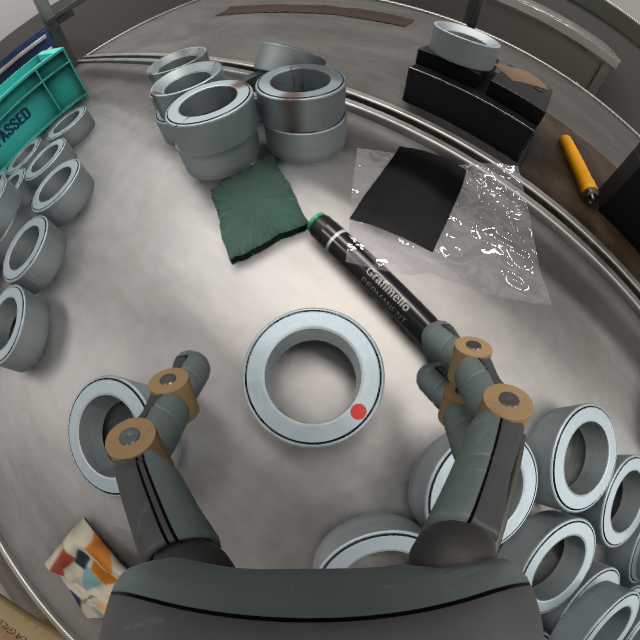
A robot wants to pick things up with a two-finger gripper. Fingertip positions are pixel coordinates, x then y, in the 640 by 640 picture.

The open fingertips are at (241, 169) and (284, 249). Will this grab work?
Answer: No

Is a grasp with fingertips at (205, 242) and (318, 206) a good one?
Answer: Yes

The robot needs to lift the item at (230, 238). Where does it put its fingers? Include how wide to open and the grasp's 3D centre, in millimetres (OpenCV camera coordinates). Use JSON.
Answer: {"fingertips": [[198, 224], [313, 189]], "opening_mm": 88, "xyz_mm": [-46, -82, 204]}

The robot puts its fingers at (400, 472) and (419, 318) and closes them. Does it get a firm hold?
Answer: No

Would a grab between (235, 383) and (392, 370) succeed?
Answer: Yes

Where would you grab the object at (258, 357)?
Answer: [[233, 399], [395, 363]]

